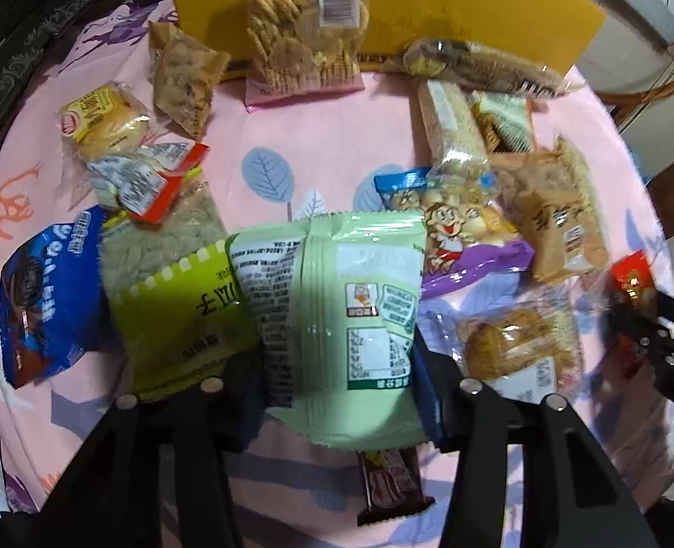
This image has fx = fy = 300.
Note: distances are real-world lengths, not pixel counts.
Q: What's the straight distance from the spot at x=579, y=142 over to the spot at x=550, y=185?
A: Estimated: 0.133 meters.
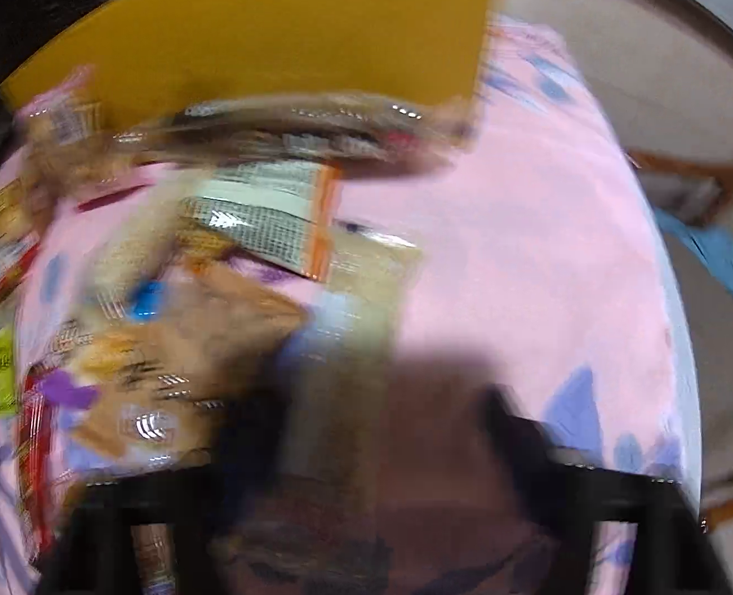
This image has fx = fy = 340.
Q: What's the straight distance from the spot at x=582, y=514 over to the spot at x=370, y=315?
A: Estimated: 0.102 meters.
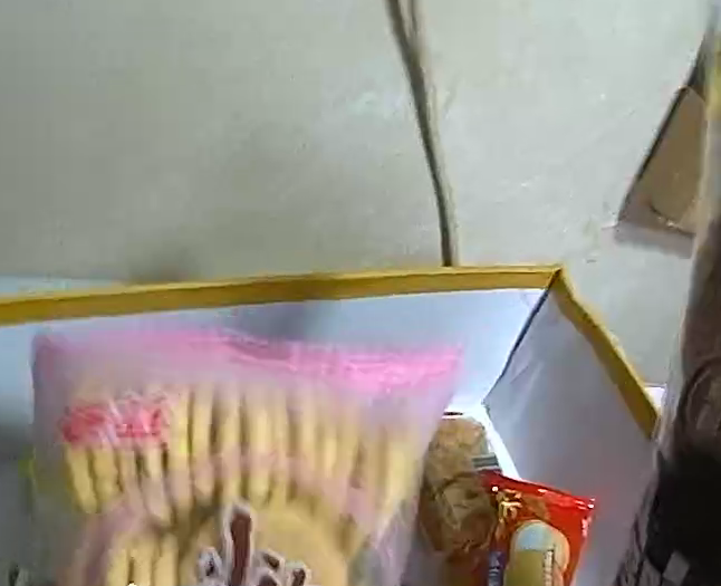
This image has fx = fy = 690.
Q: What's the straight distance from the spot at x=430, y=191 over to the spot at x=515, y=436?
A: Estimated: 0.159 meters.
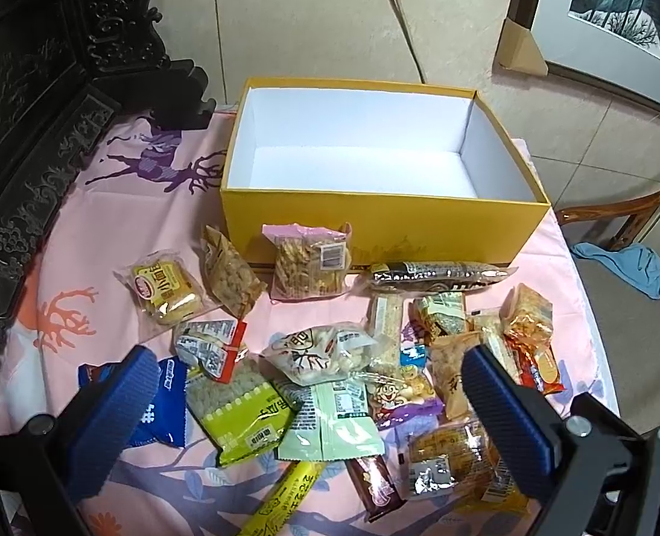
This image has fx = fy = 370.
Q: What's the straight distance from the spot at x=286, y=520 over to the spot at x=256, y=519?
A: Estimated: 0.026 meters.
